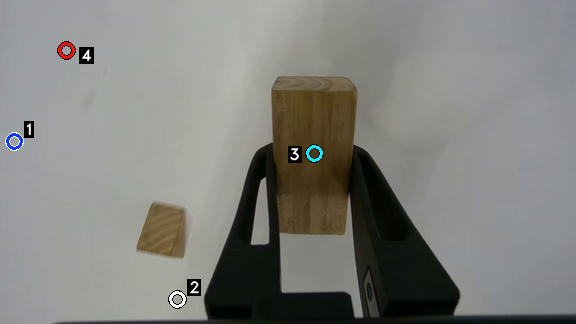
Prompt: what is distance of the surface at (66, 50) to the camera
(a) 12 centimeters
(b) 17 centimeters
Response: b

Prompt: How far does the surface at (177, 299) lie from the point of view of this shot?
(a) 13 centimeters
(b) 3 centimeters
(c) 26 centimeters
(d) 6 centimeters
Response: c

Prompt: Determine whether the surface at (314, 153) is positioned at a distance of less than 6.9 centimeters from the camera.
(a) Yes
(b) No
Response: b

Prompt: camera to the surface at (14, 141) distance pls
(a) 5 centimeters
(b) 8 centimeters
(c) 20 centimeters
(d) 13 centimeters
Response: c

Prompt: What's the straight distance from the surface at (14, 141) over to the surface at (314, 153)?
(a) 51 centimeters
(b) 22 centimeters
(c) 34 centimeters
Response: b

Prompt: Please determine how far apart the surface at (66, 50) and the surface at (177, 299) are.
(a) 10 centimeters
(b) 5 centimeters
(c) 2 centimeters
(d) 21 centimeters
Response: d

